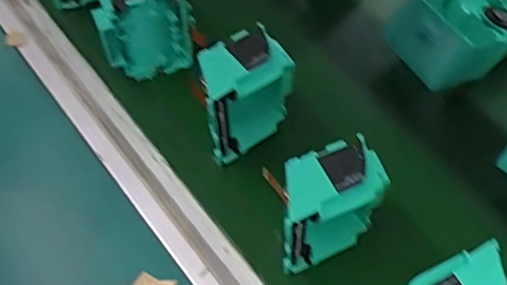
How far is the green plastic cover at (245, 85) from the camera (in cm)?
40.6
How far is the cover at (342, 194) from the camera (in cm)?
36.5
